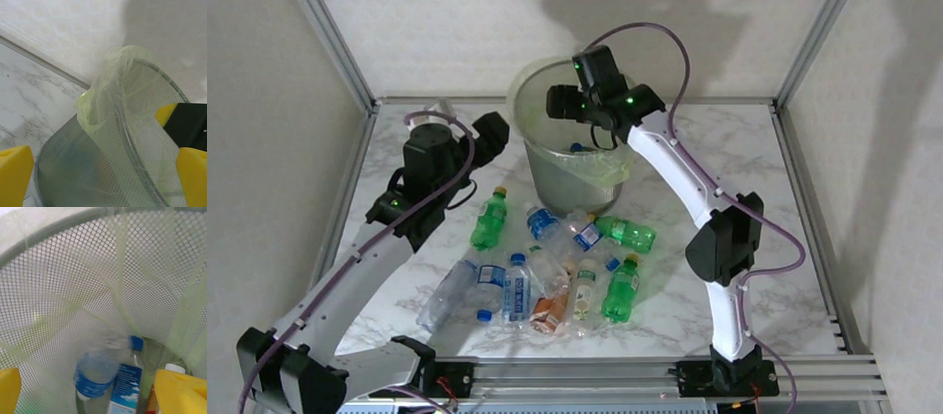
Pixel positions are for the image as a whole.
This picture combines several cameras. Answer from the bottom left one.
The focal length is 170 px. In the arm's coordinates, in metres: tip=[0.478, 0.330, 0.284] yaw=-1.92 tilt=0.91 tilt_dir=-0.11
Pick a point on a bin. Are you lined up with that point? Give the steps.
Bin: pixel (56, 293)
Going straight down, the gripper lands at: (125, 387)
Offset right in the image: about -0.045 m
Offset up in the image: about 0.084 m
Image right, in the arm's axes = (cos(yaw), sin(yaw)) = (cos(-1.92), sin(-1.92)) = (-0.342, -0.940)
Image up, in the arm's axes = (-sin(yaw), cos(yaw)) = (0.940, -0.342)
Move = offset right * image right + offset up * image up = -0.045 * (-0.342, -0.940) + 0.084 * (0.940, -0.342) = (0.094, 0.014) m
Target = tip + move = (0.478, 0.330) + (0.094, 0.014) = (0.572, 0.344) m
Distance to move = sqrt(0.094^2 + 0.014^2) = 0.095 m
Lined up (within 0.02 m)? 0.095 >= 0.02, so no
